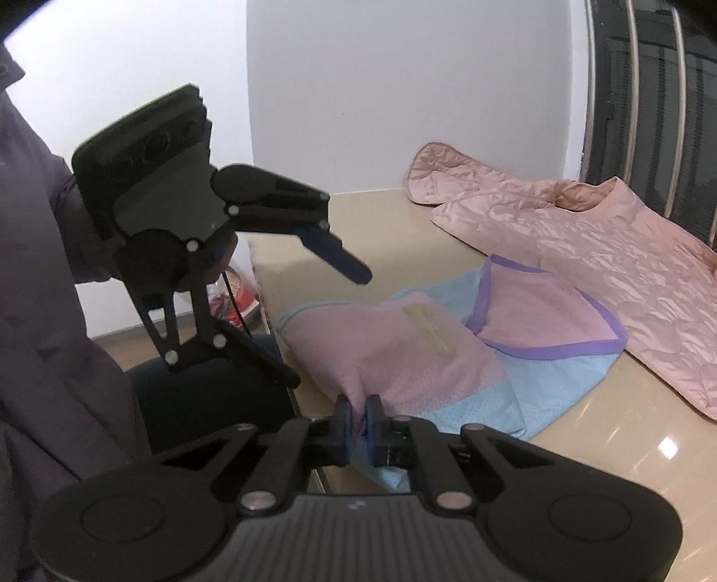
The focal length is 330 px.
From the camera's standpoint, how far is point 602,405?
187 millimetres

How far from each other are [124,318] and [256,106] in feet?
3.22

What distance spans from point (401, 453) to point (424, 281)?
0.837 ft

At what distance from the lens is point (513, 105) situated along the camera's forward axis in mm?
635

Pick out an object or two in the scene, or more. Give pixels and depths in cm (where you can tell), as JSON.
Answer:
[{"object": "pink-and-blue mesh garment", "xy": [417, 354]}, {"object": "beige table", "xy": [605, 452], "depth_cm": 15.7}, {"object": "quilted pink jacket", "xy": [619, 251], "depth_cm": 40.1}]

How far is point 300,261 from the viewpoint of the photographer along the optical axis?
0.38 meters

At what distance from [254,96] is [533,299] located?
551 mm

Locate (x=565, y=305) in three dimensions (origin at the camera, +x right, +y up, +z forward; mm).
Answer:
(200, 20, 276)

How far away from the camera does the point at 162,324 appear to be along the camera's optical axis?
163 mm

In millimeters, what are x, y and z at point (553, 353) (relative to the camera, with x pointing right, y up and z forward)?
(154, -22, 230)

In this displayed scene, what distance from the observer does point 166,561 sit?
0.109 ft

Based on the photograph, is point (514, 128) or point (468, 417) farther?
point (514, 128)

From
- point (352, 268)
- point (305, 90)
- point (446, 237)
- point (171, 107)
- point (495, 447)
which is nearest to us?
point (495, 447)

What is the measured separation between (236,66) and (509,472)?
2.373 feet

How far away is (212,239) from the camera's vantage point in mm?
188

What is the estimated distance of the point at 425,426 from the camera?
97 mm

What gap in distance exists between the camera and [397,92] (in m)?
0.55

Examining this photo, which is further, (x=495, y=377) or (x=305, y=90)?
(x=305, y=90)
